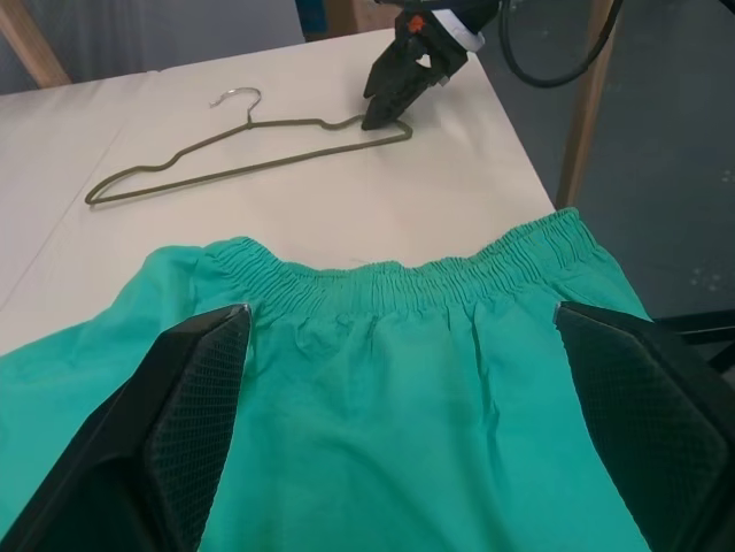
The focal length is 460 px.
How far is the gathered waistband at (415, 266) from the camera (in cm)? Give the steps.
True size ≈ 19.7 cm
Endpoints: (235, 282), (603, 250)
Size in the image = √((603 − 235)² + (282 − 250)²) = 369 px
Depth = focal length × true size / size in the image = 460 × 19.7 / 369 = 24.6 cm
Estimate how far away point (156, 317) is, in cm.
22.4
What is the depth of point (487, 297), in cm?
23.3
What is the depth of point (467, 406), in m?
0.199
